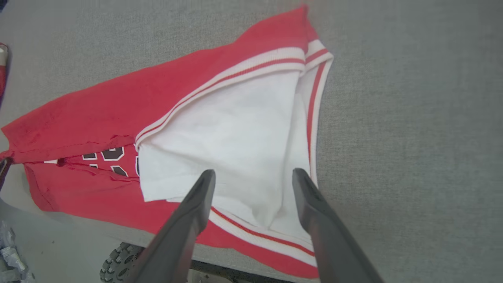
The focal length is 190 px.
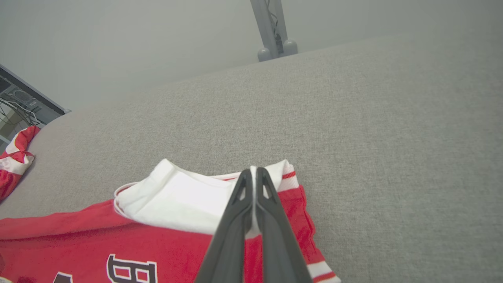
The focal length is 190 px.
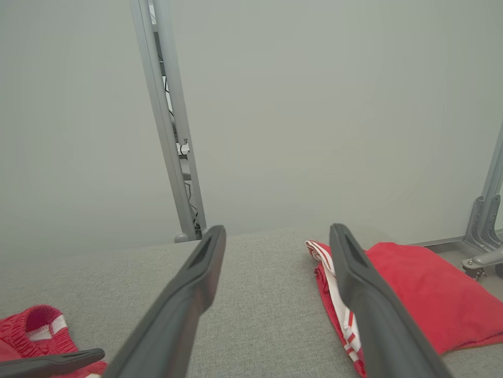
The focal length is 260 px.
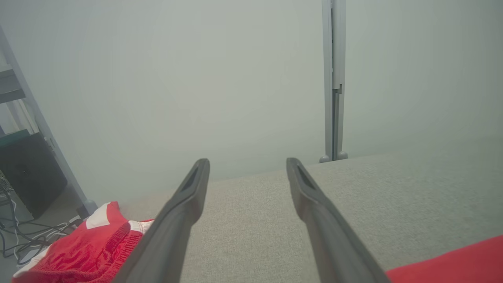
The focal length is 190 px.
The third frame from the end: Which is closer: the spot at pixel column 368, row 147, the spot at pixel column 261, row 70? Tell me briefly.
The spot at pixel column 368, row 147.
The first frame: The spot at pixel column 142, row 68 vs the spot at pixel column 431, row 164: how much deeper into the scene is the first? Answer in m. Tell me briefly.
Roughly 0.078 metres farther from the camera.
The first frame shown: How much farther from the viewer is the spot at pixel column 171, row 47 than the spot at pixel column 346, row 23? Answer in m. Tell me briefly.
About 0.049 metres further away.
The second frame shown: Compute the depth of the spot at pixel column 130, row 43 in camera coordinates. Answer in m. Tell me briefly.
Close to 0.607 metres.
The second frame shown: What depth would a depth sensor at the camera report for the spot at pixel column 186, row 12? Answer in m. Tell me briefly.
0.520 metres, roughly.
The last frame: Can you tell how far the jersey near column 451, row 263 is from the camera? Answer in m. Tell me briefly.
I'd estimate 0.190 metres.
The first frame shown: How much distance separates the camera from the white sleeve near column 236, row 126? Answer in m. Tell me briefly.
It's 0.136 metres away.
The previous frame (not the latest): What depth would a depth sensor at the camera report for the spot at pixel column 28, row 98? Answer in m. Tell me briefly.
Approximately 0.604 metres.
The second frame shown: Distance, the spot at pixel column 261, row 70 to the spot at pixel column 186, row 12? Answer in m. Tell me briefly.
Looks like 0.373 metres.
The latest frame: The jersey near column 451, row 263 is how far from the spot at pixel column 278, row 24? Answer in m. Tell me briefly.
My estimate is 0.652 metres.
